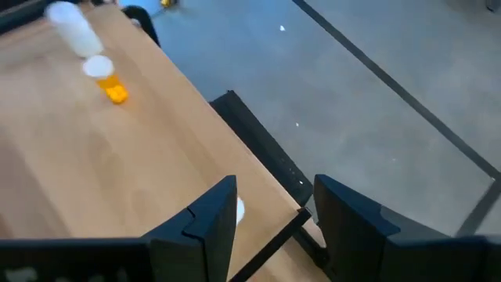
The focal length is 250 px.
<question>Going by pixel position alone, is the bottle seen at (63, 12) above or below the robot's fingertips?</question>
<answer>above</answer>
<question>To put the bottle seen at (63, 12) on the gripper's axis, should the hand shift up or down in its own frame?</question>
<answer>up</answer>
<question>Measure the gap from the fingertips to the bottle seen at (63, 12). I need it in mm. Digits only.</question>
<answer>327</answer>
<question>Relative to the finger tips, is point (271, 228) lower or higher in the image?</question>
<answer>lower</answer>
